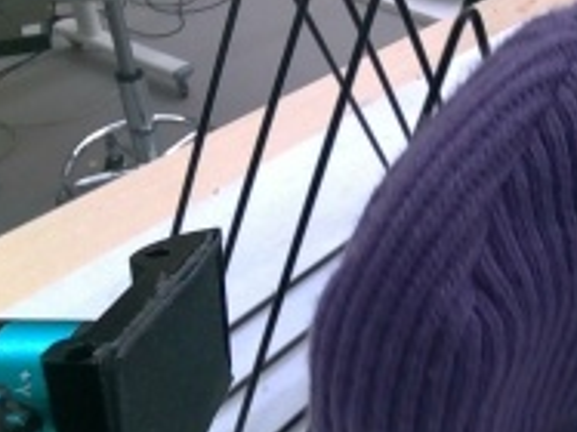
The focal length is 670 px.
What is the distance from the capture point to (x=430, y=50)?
593mm

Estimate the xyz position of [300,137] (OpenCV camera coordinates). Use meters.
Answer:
(0.011, -0.057, 0.497)

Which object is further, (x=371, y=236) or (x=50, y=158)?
(x=50, y=158)

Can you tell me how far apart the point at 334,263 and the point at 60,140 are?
4.746ft

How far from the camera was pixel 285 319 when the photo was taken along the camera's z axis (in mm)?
341

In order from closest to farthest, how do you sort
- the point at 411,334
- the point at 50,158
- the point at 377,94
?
the point at 411,334
the point at 377,94
the point at 50,158

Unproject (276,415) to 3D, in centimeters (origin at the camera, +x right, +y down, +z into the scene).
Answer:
(-0.5, 8.8, 29.8)

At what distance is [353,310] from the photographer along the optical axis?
0.16 meters

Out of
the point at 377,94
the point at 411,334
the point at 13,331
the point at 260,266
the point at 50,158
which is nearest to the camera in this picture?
the point at 13,331

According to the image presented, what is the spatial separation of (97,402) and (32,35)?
7.106ft

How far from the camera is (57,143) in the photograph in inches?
65.88

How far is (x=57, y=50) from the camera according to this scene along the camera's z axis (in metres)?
2.06

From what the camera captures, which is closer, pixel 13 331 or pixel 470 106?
pixel 13 331

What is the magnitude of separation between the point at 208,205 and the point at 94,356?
353 millimetres

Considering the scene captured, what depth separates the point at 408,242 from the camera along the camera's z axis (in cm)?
14.7

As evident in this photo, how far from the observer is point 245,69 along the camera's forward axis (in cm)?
190.6

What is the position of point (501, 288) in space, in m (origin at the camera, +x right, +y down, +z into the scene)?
(0.049, 0.017, 0.148)

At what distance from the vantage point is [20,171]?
159.3 cm

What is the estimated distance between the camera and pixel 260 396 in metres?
0.31

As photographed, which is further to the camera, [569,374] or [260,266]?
[260,266]

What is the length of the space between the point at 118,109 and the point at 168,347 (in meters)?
1.76

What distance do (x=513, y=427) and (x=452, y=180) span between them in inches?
2.97

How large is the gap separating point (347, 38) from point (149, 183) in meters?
1.64
